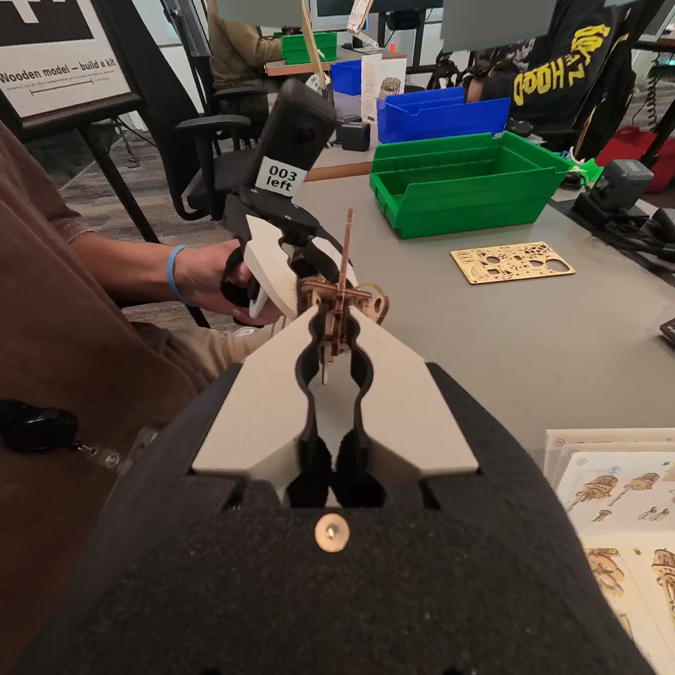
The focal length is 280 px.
I'd like the distance from the camera to the wooden assembly @ x=365, y=297. Use mm. Number only.
Answer: 167
From where this photo was taken, how far away is the green bin @ x=464, y=182? Use mm. Number only.
Answer: 453
Range to the punched wooden sheet @ x=512, y=261? Use mm. Number only.
Answer: 463
Which is the closer of the two, the spot at pixel x=158, y=342 or the spot at pixel x=270, y=187?
Answer: spot at pixel x=270, y=187
What depth does the camera see the spot at pixel x=669, y=578 at? Use mm. Number only.
Answer: 207
